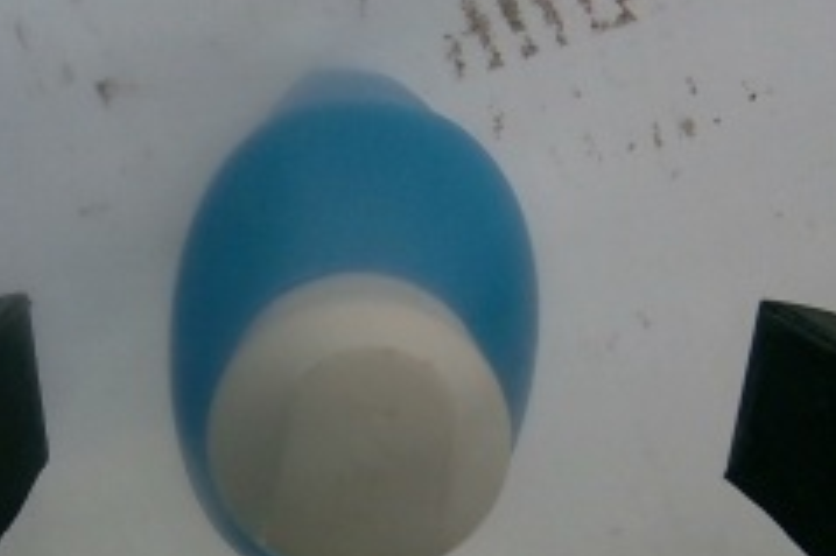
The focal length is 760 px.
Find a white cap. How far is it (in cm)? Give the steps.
Location: (362, 424)
Edge pixels: (253, 328), (461, 536)
Size in pixels = √((461 − 253)² + (536 − 328)²) = 294 px
True size ≈ 3.2 cm
Depth = focal length × true size ÷ size in pixels = 760 × 3.2 ÷ 294 = 8.3 cm
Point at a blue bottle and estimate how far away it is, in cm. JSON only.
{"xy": [355, 298], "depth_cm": 8.2}
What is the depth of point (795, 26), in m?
0.244
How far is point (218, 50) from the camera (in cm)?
25.1
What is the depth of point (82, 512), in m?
0.299
